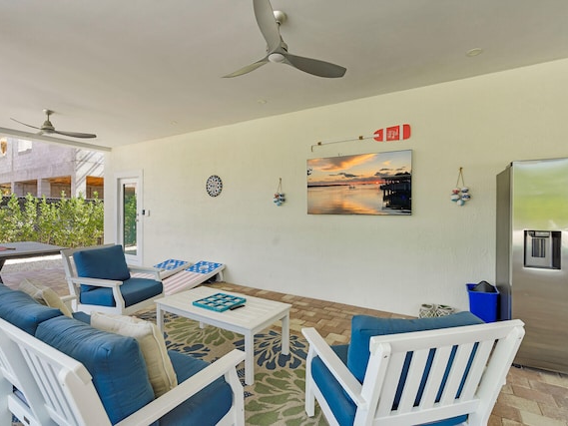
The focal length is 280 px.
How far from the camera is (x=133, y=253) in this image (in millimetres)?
6140

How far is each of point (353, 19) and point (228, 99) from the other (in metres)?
1.93

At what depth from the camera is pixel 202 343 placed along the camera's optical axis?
2.62 m

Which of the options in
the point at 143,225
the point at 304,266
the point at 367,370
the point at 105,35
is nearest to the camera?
the point at 367,370

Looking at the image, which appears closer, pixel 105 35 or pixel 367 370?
pixel 367 370

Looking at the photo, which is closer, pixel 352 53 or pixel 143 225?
pixel 352 53

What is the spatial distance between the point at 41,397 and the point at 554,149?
406 cm

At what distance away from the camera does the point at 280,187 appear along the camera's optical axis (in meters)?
4.22

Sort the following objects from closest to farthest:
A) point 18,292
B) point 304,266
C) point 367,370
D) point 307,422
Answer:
1. point 367,370
2. point 18,292
3. point 307,422
4. point 304,266

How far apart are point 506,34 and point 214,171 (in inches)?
158

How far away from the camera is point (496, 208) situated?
2.91m

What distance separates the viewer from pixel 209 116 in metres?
4.25

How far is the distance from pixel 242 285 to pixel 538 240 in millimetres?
3649

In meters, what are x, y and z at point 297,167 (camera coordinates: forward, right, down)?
(4.06, 0.20, -0.65)

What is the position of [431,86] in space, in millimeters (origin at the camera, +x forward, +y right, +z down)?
(3187, 1644, -1412)

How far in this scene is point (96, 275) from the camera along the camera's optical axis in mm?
2911

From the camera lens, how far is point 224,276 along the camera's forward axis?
15.5 ft

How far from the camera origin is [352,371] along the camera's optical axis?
1.21m

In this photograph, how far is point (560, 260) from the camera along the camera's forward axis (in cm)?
222

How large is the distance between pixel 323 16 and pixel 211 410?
8.24 ft

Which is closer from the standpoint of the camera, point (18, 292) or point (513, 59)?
point (18, 292)

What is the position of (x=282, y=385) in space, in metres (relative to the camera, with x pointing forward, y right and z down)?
(2.04, -0.02, 1.24)

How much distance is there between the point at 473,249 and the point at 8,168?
15512 mm
